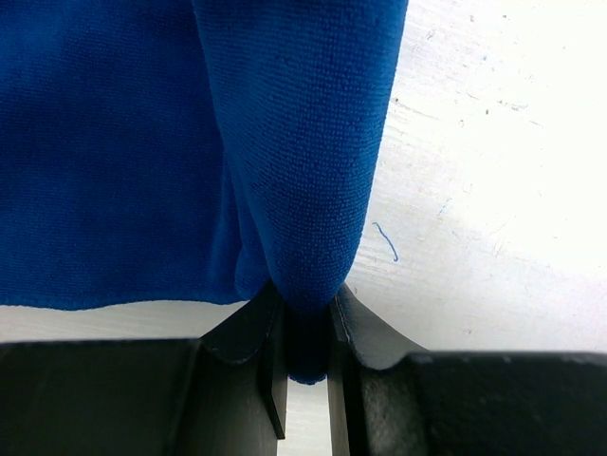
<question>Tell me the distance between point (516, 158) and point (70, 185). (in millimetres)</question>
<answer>200 mm</answer>
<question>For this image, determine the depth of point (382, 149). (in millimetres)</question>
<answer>174 mm</answer>
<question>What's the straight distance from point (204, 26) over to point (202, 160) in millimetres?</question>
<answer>53 mm</answer>
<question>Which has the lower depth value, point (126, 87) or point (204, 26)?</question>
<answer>Point (204, 26)</answer>
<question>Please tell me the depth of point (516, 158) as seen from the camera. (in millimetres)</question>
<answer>185 mm</answer>
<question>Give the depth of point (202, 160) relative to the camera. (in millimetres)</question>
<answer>143 mm</answer>
